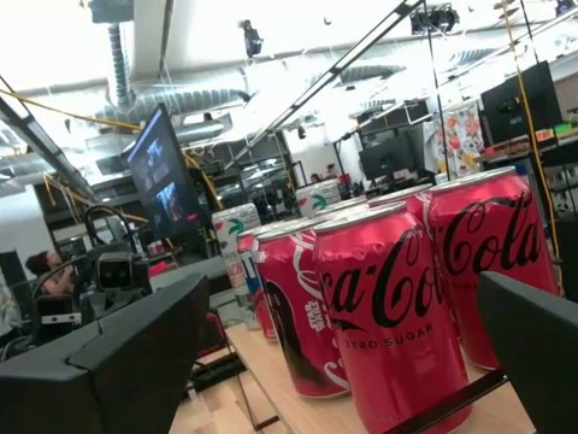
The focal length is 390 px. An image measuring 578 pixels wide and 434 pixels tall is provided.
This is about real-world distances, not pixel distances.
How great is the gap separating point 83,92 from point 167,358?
4.923 meters

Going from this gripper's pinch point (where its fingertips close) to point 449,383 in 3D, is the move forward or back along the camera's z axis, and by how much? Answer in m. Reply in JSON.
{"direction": "forward", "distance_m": 0.086}

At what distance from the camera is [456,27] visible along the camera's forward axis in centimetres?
450.2

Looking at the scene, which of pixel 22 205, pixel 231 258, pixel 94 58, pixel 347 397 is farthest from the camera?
pixel 22 205

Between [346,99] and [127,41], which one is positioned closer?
[127,41]

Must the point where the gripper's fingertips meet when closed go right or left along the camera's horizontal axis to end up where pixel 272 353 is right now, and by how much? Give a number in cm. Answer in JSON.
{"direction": "left", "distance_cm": 3.3}

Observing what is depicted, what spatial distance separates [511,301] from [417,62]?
5.446 meters

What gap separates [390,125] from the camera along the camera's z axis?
4891 millimetres

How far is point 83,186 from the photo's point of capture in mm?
4252

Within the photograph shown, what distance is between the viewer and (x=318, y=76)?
4.767 m

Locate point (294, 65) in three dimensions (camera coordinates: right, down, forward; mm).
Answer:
(73, -1879, 4887)

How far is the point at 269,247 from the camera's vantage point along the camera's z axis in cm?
27.4

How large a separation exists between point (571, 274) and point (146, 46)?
12.422ft

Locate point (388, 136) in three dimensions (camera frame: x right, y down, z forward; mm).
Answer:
(1207, -970, 4700)

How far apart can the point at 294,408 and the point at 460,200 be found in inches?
7.29

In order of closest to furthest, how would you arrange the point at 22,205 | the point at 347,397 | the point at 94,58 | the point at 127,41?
1. the point at 347,397
2. the point at 127,41
3. the point at 94,58
4. the point at 22,205

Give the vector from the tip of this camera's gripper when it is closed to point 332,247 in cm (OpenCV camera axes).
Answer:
(0.6, -0.4, 9.0)

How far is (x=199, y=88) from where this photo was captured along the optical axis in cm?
456.6

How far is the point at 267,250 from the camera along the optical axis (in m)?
0.275

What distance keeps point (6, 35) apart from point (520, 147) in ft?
13.306

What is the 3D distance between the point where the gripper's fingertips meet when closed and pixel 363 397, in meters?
0.126

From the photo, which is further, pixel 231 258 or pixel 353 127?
pixel 353 127

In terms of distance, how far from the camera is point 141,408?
76 millimetres

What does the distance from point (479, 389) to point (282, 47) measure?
4908 millimetres

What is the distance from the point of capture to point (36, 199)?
454.3 cm

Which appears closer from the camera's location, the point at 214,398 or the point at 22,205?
the point at 214,398

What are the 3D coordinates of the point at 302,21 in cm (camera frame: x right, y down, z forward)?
(15.2, -208.2, 417.0)
